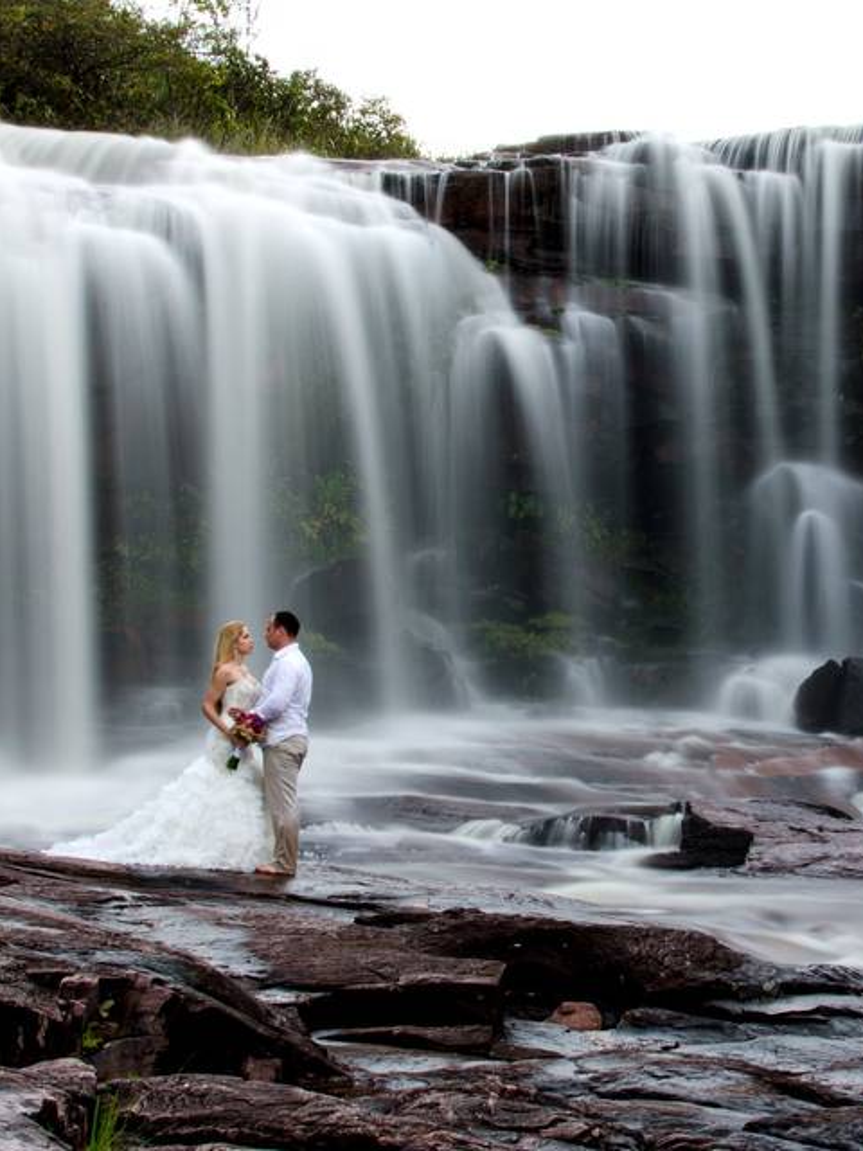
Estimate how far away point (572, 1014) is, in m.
6.914
